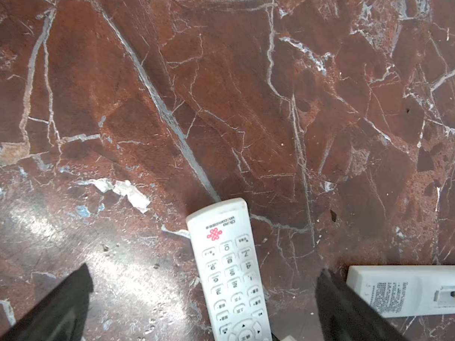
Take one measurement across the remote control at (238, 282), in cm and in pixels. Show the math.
Real span ≈ 4.9 cm
Edge pixels: (203, 290), (260, 278)
Span in the image = √((260 - 203)² + (290 - 278)²) = 58 px
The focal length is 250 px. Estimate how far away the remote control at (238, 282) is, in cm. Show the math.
Depth = focal length · real span / span in the image = 250 · 4.9 / 58 = 21.1 cm
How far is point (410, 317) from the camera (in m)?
0.30
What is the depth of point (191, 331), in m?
0.22
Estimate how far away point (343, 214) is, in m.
0.25
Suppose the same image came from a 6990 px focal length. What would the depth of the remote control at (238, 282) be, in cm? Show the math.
Depth = focal length · real span / span in the image = 6990 · 4.9 / 58 = 590.5 cm
